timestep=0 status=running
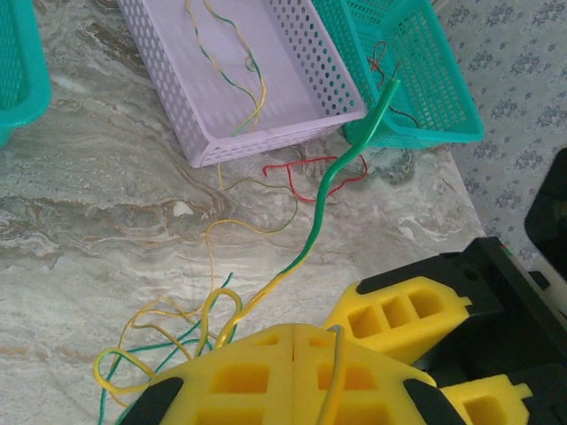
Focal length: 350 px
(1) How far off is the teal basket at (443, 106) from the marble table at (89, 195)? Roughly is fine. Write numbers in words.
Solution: sixty centimetres
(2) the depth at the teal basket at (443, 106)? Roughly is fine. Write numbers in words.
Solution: sixty-four centimetres
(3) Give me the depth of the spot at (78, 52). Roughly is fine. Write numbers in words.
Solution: thirty-nine centimetres
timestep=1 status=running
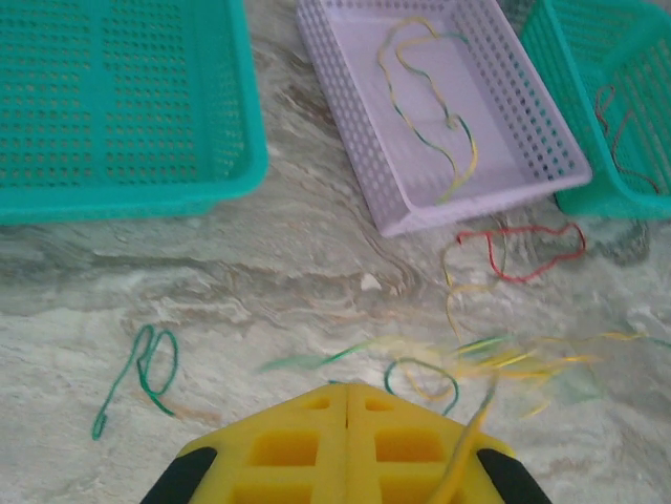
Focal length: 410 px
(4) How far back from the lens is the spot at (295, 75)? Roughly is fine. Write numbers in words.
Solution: forty-nine centimetres
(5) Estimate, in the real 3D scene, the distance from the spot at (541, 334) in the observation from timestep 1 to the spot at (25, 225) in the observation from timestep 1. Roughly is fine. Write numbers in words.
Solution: fifty-two centimetres
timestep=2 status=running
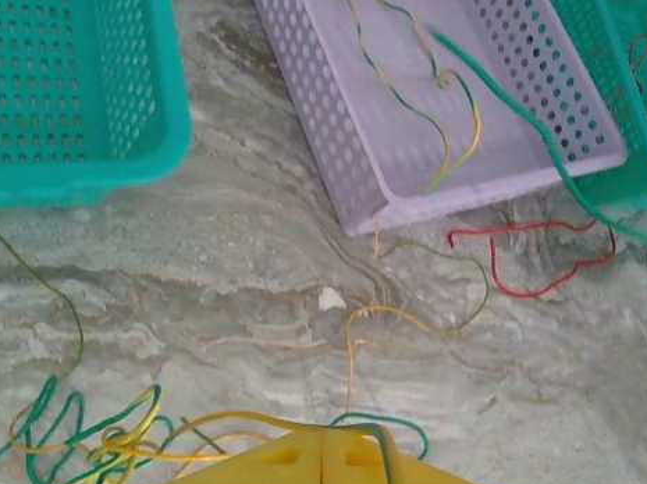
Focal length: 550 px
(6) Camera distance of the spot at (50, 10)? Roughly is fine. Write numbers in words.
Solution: thirty-nine centimetres
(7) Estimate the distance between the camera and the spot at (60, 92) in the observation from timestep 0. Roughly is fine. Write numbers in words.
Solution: thirty-six centimetres
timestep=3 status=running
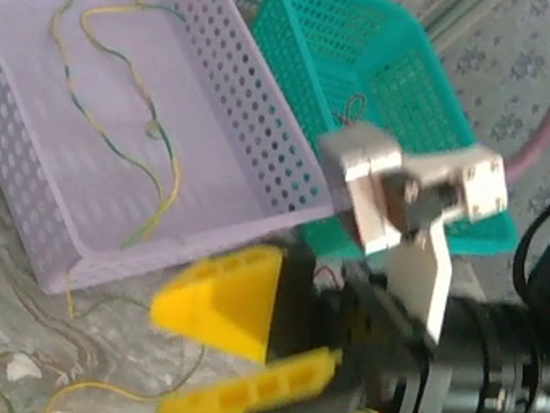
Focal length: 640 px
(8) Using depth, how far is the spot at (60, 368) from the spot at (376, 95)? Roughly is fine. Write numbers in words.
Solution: fifty-six centimetres
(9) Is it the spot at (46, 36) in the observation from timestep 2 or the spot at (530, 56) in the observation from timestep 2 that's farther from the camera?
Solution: the spot at (530, 56) in the observation from timestep 2
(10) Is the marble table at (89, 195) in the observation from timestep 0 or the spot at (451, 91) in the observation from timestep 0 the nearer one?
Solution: the marble table at (89, 195) in the observation from timestep 0
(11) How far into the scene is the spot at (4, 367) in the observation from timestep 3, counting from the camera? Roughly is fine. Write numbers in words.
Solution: forty centimetres
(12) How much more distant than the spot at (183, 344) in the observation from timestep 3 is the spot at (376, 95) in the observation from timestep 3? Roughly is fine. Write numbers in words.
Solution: thirty-five centimetres
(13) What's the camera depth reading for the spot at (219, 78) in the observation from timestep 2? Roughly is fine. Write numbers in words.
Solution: forty-three centimetres
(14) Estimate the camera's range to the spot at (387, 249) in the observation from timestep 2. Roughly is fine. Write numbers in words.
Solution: forty-three centimetres
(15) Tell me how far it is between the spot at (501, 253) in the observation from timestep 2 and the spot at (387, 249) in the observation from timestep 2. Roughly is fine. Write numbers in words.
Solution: eleven centimetres
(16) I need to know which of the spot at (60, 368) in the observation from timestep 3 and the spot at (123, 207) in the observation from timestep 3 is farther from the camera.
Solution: the spot at (123, 207) in the observation from timestep 3
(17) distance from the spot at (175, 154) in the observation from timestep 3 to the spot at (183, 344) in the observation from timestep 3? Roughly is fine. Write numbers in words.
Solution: eighteen centimetres
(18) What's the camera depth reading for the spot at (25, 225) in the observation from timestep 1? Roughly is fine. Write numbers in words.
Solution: thirty-four centimetres
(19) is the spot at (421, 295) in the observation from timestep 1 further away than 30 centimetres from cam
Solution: yes
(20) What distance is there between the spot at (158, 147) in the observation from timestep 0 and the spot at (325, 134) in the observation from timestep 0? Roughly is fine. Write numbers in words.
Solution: twenty-five centimetres
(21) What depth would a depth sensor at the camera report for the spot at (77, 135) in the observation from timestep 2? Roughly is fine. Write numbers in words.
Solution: thirty-seven centimetres
